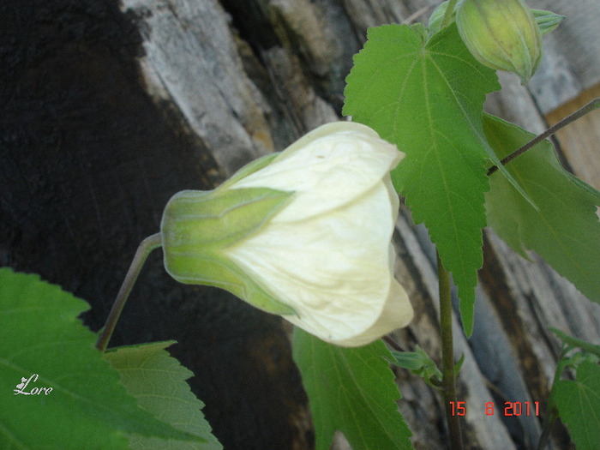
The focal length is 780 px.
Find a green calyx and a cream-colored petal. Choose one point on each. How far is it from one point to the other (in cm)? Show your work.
Green calyx: pixel (217, 233), depth ≈ 15.2 cm
Cream-colored petal: pixel (331, 267), depth ≈ 13.8 cm
Offset across the image ≈ 2.2 cm
Depth offset = 15.2 − 13.8 = 1.4 cm
Total distance = √(offset across the image² + depth offset²) = √(2.2² + 1.4²) = 2.6 cm
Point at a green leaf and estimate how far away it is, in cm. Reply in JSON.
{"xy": [430, 137], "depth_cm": 16.9}
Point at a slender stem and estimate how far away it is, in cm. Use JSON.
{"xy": [447, 356], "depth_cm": 18.9}
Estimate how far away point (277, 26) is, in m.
0.272
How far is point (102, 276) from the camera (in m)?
0.223
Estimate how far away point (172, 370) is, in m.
0.168
